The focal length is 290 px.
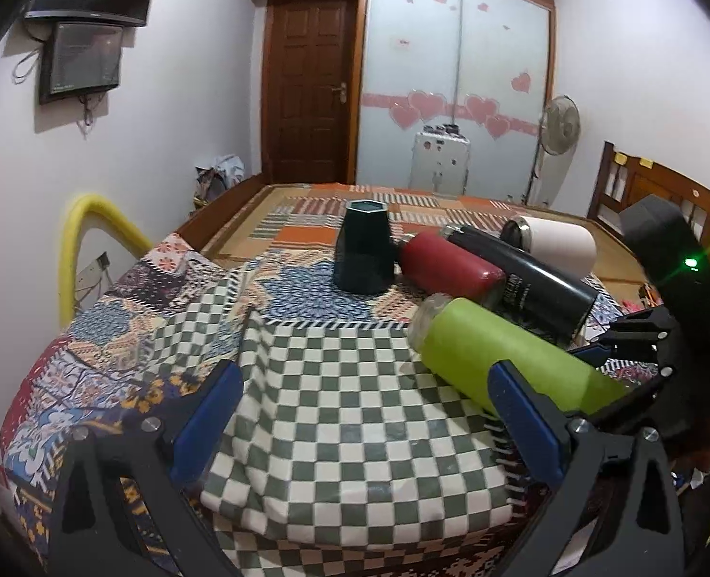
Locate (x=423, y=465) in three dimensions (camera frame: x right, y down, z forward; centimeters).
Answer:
(4.2, 11.1, 15.6)

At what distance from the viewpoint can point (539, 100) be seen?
1637 millimetres

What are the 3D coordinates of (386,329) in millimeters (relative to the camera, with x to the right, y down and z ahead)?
(29, 38, 272)

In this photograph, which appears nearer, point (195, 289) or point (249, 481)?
point (249, 481)

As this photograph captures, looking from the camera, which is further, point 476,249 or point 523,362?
point 476,249

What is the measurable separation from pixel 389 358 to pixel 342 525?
0.14 m

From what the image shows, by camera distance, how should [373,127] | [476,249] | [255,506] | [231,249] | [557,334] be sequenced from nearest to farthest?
1. [255,506]
2. [557,334]
3. [476,249]
4. [231,249]
5. [373,127]

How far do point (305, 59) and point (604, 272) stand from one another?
2756 millimetres

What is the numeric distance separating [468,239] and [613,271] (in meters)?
1.02

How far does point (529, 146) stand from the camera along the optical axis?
73.63 inches

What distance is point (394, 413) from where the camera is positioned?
0.635ft

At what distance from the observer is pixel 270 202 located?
3.772 feet

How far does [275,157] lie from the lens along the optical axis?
2595 mm

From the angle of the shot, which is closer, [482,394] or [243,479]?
[243,479]

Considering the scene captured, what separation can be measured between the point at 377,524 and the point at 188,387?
0.520ft

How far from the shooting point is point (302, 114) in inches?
92.76

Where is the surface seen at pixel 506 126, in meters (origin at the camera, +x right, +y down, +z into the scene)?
(1.168, -1.252, 1.809)

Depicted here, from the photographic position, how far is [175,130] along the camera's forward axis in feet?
4.20

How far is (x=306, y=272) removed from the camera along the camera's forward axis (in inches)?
14.08

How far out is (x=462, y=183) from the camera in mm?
1743

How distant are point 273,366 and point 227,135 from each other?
7.879 feet

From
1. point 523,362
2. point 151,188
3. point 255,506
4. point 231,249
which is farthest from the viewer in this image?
point 151,188

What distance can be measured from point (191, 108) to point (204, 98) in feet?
0.61
